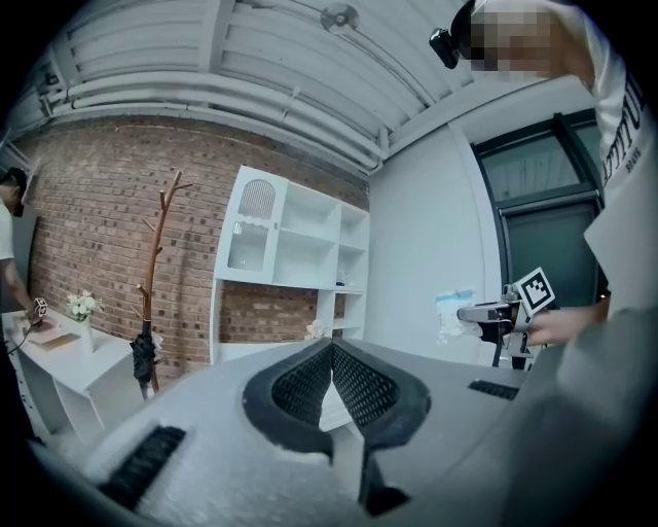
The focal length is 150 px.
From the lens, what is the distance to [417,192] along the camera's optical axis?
4.077ft

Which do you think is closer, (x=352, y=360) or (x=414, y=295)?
(x=352, y=360)

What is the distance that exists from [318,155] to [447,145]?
49.62 inches

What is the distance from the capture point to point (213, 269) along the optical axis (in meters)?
0.91

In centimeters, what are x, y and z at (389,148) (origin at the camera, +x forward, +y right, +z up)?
(137.5, 63.9, 121.6)

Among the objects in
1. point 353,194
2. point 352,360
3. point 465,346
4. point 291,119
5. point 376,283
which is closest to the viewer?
point 352,360

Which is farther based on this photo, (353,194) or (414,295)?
(353,194)

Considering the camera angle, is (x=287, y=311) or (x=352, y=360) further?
(x=287, y=311)

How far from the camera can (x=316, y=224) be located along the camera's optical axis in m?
1.25

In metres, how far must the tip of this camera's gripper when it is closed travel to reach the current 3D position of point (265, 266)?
0.77

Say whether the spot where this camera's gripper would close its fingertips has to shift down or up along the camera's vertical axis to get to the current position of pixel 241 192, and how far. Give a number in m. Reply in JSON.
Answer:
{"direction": "up", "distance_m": 0.437}

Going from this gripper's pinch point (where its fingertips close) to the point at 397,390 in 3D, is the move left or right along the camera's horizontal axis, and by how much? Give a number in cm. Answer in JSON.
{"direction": "right", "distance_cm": 1.9}

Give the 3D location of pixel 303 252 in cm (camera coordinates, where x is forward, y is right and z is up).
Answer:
(117.8, -19.4, 7.8)

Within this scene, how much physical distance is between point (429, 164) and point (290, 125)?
1272 mm

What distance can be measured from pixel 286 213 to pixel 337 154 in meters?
0.83

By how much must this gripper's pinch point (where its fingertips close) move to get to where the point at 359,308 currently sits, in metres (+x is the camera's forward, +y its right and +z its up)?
(1.049, 0.225, -0.298)

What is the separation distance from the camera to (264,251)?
2.609 ft

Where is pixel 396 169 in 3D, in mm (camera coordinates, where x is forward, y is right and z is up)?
(1468, 733, 1021)

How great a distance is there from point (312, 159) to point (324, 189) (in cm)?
36.2

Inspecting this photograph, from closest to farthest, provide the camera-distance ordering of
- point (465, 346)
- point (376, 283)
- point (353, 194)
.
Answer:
1. point (465, 346)
2. point (376, 283)
3. point (353, 194)

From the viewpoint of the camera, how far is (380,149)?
1211 mm

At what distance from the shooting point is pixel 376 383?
62mm

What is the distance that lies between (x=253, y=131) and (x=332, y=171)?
876 mm

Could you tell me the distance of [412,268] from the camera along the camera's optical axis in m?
1.21

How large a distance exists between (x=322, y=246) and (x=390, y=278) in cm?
70.5

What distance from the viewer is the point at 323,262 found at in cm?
115.8

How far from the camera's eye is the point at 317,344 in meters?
0.10
